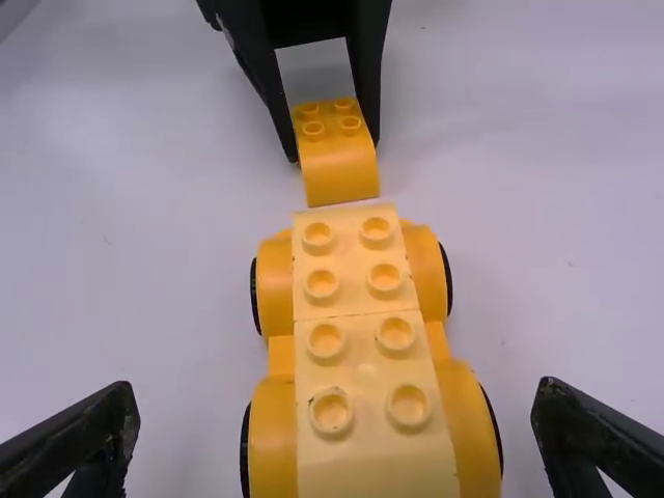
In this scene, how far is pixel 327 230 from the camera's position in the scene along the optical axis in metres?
0.115

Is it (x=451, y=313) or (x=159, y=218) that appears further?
(x=159, y=218)

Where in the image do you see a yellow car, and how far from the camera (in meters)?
(353, 253), 0.112 meters

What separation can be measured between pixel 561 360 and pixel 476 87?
16.2cm

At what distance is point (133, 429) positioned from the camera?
0.094 metres

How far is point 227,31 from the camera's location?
0.174m

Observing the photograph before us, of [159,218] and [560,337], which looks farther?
[159,218]

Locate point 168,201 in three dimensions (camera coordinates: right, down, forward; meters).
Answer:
(-0.076, -0.024, 0.187)

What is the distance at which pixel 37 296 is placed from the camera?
0.521 feet

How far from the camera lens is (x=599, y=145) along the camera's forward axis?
0.191 meters

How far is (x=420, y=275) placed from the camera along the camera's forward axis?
4.63 inches

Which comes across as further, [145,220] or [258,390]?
[145,220]

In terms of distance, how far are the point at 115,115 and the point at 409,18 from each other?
20.7 centimetres

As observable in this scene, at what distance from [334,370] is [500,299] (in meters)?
0.080

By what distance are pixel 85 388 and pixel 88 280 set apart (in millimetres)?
47

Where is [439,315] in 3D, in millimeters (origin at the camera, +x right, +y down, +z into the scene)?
(31, 18, 120)

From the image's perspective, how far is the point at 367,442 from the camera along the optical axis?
0.272ft

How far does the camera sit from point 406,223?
0.136m
